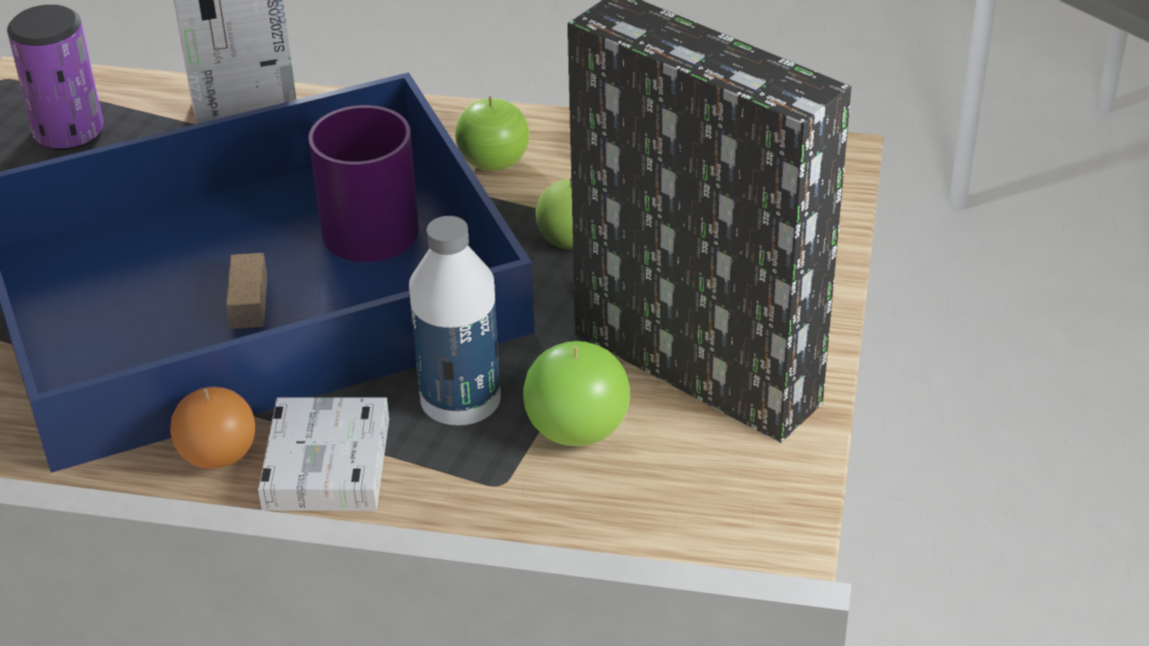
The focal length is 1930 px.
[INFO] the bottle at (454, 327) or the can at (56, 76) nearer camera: The bottle
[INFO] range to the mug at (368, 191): 1.61 meters
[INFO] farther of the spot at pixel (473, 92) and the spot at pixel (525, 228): The spot at pixel (473, 92)
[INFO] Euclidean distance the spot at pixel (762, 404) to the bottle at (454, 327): 0.24 meters
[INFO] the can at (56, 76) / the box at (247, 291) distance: 0.32 meters
